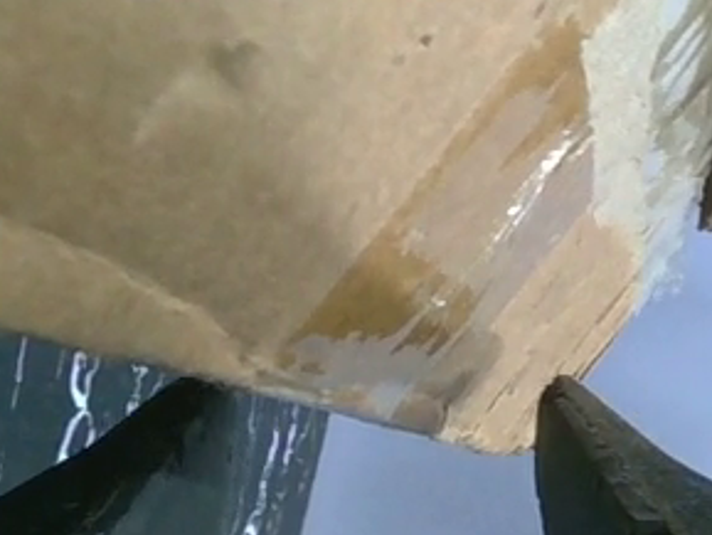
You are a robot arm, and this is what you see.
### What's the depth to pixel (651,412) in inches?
31.6 inches

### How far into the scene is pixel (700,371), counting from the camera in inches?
31.6 inches

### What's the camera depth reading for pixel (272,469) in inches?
28.3 inches

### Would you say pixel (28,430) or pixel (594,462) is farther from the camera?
pixel (28,430)

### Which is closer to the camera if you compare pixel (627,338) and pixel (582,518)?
pixel (582,518)

